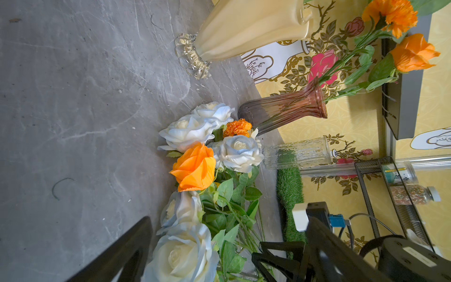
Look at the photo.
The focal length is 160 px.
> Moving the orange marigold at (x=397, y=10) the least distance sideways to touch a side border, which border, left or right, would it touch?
Right
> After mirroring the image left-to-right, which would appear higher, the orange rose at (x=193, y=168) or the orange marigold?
The orange marigold
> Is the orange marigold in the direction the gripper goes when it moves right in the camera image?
Yes
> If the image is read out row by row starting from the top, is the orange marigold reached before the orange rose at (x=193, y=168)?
Yes
